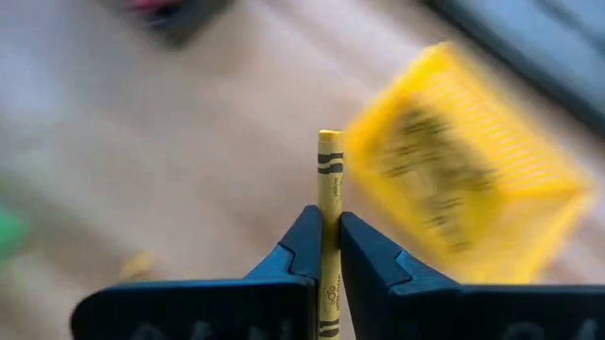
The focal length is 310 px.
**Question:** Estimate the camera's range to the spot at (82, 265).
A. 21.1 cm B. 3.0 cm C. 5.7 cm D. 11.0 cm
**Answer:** A

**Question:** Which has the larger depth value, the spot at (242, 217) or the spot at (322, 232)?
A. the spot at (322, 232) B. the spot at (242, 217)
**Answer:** B

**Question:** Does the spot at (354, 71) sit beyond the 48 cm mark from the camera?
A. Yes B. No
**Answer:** B

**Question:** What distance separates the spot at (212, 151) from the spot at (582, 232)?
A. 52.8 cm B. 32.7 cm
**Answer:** B

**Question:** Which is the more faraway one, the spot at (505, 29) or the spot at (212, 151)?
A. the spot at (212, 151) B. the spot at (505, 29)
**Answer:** B

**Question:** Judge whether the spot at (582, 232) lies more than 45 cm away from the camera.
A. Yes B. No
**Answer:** B

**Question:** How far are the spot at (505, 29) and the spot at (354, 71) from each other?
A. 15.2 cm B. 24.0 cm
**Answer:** A

